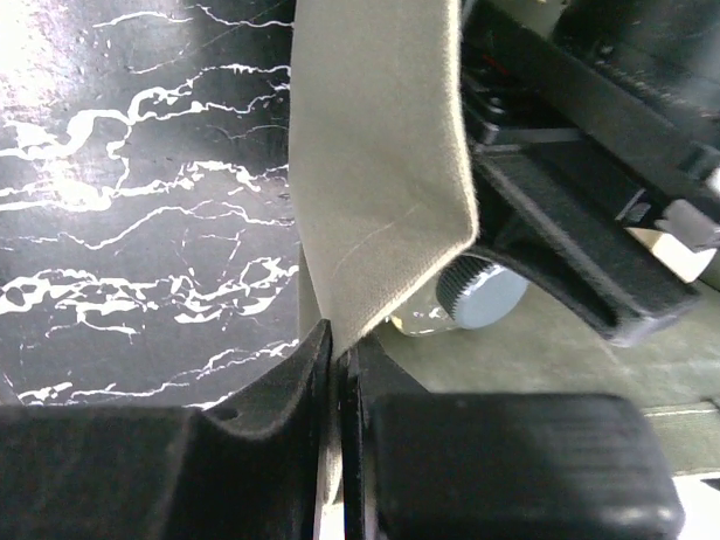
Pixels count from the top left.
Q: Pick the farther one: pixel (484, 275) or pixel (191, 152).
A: Pixel (191, 152).
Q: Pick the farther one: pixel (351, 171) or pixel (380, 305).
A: Pixel (351, 171).
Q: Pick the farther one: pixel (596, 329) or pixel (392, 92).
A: Pixel (392, 92).
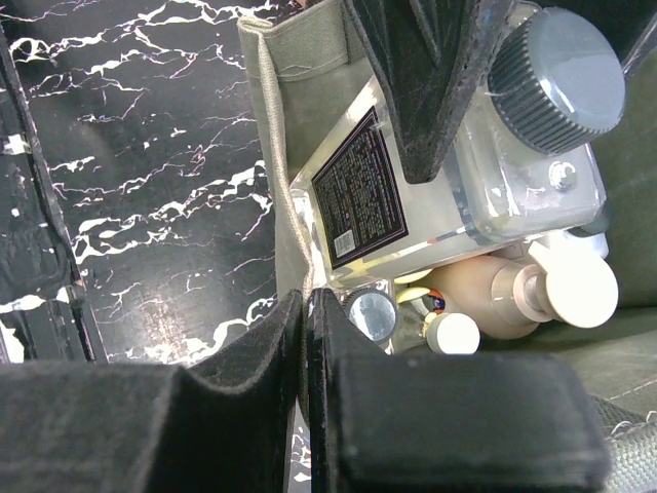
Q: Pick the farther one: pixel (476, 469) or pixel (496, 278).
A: Pixel (496, 278).
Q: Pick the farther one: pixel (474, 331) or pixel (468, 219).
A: Pixel (474, 331).
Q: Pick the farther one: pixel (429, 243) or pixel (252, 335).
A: Pixel (429, 243).
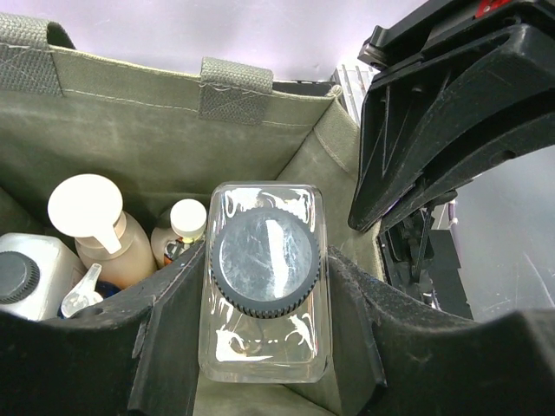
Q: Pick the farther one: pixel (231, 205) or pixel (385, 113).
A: Pixel (385, 113).
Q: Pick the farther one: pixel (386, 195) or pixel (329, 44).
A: Pixel (329, 44).
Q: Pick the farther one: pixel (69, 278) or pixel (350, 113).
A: Pixel (350, 113).
